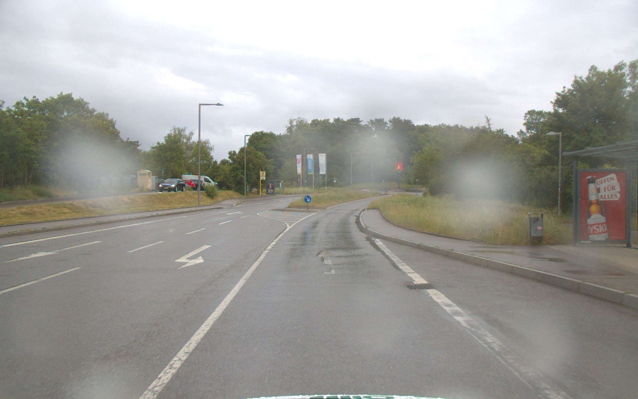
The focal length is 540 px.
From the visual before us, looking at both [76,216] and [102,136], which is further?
[102,136]

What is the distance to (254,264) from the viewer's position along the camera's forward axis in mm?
12032

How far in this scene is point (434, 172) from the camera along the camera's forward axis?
64.0 metres

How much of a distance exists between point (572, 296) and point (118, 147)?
5308 centimetres

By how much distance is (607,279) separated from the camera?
875 centimetres

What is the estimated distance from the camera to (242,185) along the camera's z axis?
2961 inches

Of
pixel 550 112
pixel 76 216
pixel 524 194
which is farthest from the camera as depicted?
pixel 524 194

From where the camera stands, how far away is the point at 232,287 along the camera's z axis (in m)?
9.17

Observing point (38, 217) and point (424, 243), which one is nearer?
point (424, 243)

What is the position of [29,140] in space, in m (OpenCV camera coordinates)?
(-21.13, -3.82, 38.45)

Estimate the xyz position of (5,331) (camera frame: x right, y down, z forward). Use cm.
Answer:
(-350, 141, 589)

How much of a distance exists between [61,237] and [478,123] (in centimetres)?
4183

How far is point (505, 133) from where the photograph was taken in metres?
49.6

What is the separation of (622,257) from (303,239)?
107 ft

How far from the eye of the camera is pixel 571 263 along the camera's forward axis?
1079cm

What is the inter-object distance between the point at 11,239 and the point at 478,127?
43165 millimetres

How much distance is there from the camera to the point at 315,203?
5074cm

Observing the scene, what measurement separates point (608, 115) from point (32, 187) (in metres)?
37.9

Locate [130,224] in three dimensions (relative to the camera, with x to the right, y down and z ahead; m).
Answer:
(-8.29, 1.17, 22.91)

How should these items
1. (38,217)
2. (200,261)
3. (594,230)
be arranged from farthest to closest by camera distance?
(38,217) > (594,230) > (200,261)

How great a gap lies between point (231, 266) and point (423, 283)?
418cm

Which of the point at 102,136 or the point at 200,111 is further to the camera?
the point at 102,136

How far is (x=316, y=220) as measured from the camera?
141 feet
